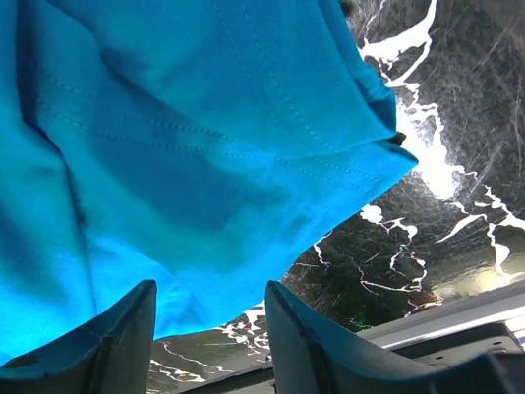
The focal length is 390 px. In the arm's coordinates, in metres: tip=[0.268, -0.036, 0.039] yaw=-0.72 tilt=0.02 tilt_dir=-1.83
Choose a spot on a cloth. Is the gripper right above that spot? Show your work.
Cloth: pixel (93, 146)
Spot straight below the gripper: (209, 246)
Error right in the image: about -0.038 m
Error up in the image: about 0.048 m
Image right, in the arm's axes = (cos(yaw), sin(yaw)) = (cos(-0.72), sin(-0.72)) = (0.752, -0.659)
Image up, in the arm's axes = (-sin(yaw), cos(yaw)) = (0.659, 0.752)
Move = error right * image right + error up * image up = -0.038 * (0.752, -0.659) + 0.048 * (0.659, 0.752) = (0.003, 0.061) m
New position = tip + move = (0.268, -0.036) + (0.003, 0.061) = (0.271, 0.025) m
Length of the move = sqrt(0.003^2 + 0.061^2) = 0.061 m
Lined up (within 0.02 m)? 0.061 >= 0.02, so no
